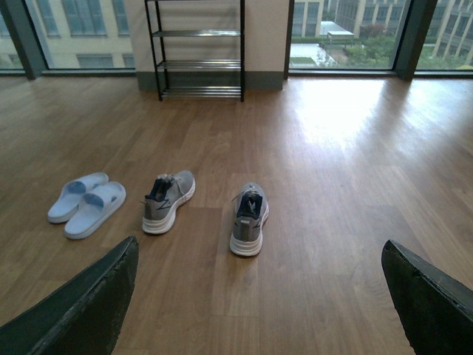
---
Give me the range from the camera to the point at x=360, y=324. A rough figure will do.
59 cm
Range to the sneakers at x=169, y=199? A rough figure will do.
84 cm
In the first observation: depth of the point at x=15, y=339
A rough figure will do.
6 cm
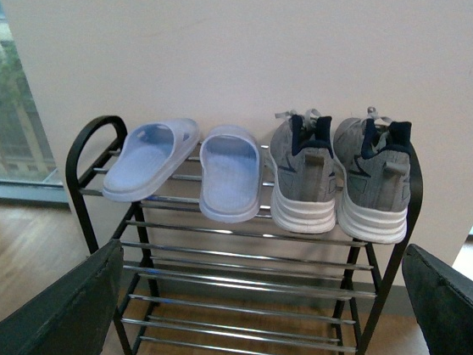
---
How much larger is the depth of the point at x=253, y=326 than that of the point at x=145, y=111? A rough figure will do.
27 cm
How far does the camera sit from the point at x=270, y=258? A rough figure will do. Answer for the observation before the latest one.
74 cm
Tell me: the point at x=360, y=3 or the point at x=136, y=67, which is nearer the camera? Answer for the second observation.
the point at x=360, y=3
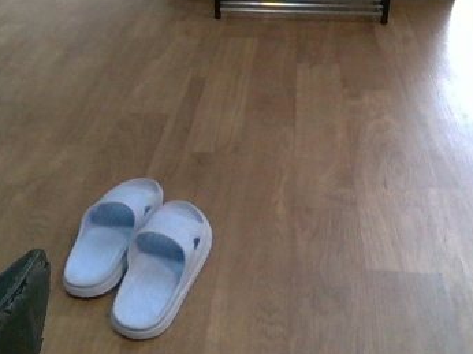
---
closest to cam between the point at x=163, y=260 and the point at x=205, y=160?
the point at x=163, y=260
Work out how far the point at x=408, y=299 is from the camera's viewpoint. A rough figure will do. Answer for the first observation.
8 cm
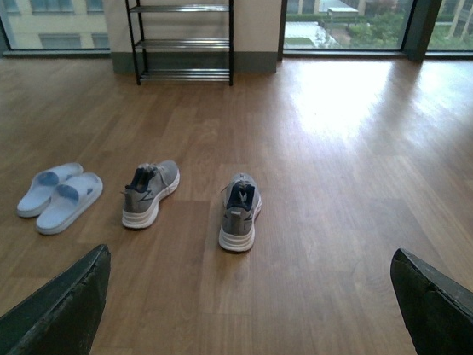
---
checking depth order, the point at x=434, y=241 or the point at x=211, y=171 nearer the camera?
the point at x=434, y=241
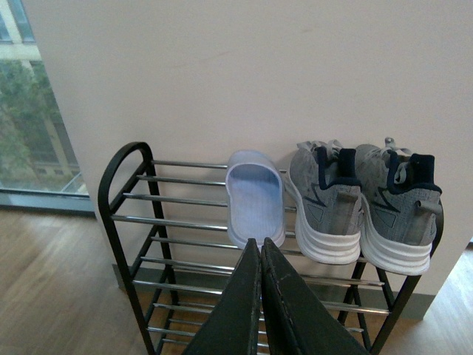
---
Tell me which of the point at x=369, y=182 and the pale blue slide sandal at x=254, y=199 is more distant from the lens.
the pale blue slide sandal at x=254, y=199
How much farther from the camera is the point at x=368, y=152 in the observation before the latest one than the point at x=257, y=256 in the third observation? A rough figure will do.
35 cm
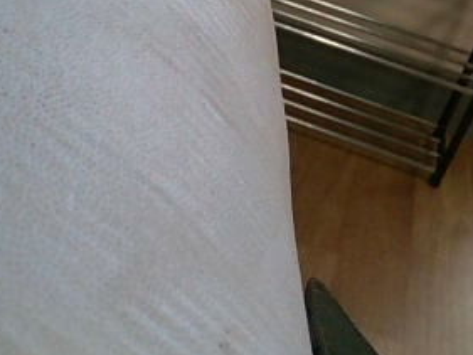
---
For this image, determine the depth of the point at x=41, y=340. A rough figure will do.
6 cm
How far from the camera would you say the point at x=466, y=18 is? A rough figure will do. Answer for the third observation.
164 cm
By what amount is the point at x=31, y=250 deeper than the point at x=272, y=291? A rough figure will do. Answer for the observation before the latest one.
110 cm
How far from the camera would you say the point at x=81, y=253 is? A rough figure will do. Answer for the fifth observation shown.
116 cm
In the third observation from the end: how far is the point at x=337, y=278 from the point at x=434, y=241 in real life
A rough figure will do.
28 cm
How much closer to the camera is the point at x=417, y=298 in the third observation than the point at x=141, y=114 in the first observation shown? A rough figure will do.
79 cm
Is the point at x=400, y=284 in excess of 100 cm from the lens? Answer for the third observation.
no
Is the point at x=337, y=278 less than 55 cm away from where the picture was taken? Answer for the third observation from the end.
no
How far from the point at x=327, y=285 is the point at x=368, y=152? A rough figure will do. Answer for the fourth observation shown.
62 cm
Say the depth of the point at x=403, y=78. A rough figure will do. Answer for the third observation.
131 cm
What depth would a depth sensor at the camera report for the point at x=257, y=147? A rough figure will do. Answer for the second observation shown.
50 cm
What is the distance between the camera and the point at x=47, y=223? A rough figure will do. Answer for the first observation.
85 cm
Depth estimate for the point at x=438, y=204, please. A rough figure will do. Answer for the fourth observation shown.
93 cm
